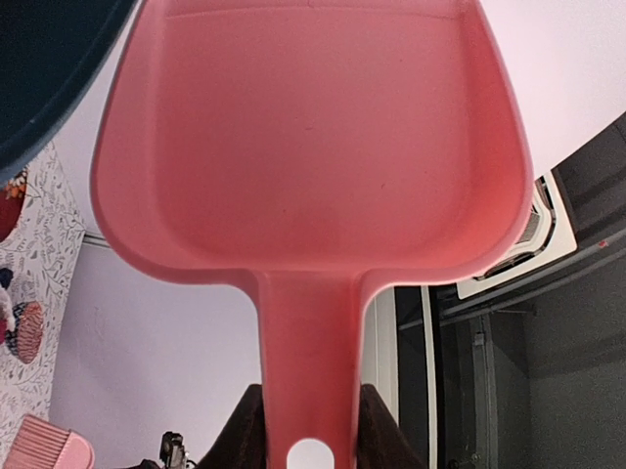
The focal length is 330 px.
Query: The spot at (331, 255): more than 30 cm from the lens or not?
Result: No.
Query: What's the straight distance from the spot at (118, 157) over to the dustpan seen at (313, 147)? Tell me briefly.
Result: 6.4 cm or so.
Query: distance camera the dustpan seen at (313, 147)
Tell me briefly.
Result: About 11.2 cm from the camera.
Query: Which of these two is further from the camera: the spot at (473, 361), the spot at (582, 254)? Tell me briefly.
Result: The spot at (473, 361).
